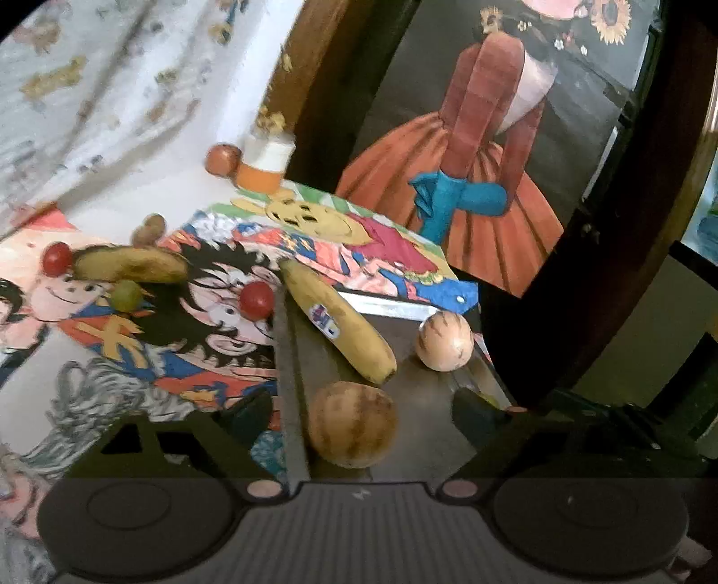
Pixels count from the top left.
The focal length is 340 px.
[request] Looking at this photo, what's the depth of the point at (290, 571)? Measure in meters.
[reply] I'd say 0.038 m.
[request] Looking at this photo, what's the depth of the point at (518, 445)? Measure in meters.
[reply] I'd say 0.073 m.
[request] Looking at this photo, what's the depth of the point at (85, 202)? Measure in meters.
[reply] I'd say 0.282 m.
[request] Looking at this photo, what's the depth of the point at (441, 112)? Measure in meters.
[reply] I'd say 0.680 m.
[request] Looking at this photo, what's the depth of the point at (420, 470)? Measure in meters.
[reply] I'd say 0.202 m.
